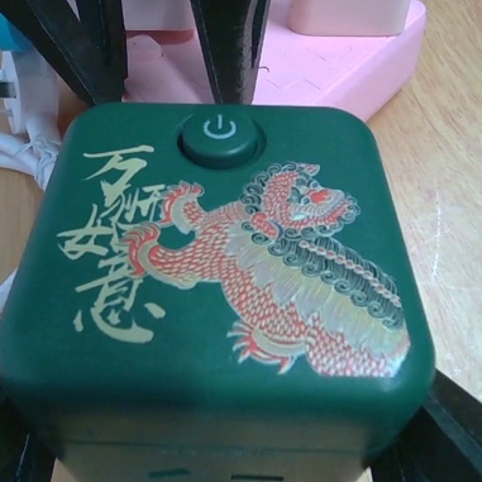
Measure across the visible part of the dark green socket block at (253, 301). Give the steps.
True size ≈ 5.4 cm
Endpoints: (8, 301), (419, 301)
Size in the image = 419 - 8 = 411 px
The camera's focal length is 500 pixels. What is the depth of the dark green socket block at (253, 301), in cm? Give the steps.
Distance = focal length × true size / size in the image = 500 × 5.4 / 411 = 6.6 cm
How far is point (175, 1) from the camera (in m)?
0.17
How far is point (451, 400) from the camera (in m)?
0.07
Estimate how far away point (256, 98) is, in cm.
15.7
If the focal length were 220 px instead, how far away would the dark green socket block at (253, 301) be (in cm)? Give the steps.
Distance = focal length × true size / size in the image = 220 × 5.4 / 411 = 2.9 cm
